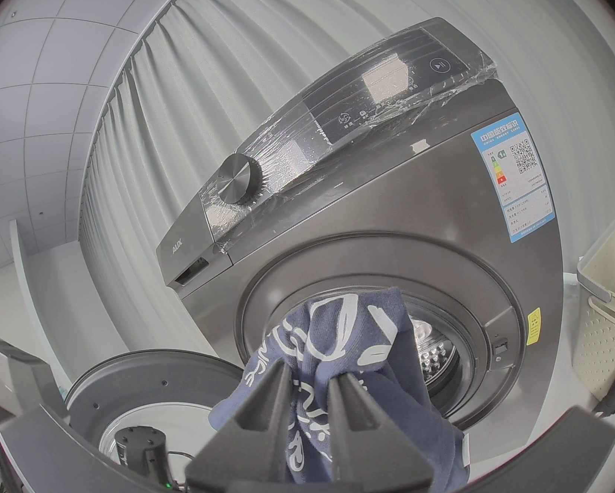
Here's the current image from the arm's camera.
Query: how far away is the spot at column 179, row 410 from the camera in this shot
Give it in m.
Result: 0.212
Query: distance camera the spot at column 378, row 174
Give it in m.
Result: 0.168
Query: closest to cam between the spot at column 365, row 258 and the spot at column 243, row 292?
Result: spot at column 365, row 258
